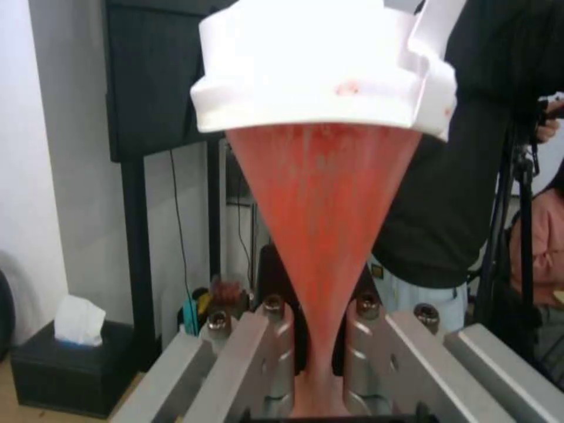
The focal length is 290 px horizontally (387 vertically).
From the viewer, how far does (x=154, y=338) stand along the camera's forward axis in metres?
0.845

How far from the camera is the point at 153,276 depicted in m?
0.983

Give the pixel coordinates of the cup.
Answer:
[320, 234]

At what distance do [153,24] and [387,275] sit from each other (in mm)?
775

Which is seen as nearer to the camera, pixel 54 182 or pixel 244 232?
pixel 54 182

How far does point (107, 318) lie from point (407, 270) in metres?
0.851

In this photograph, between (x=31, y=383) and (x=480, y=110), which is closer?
(x=31, y=383)

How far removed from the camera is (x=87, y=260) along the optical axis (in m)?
0.722

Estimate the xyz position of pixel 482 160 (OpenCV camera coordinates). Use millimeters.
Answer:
(523, -101, 748)

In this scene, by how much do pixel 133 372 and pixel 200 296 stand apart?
56.7cm

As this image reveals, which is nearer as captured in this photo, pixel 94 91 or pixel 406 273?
pixel 94 91

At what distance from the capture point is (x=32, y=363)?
57.5 cm

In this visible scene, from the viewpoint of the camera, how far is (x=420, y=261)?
2.599 feet

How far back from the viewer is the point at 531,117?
33.56 inches

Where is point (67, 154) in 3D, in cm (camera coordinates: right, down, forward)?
(-48.6, -9.6, 64.1)

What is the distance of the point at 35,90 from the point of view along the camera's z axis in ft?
1.882

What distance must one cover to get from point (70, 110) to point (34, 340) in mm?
385

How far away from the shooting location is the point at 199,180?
1.235m
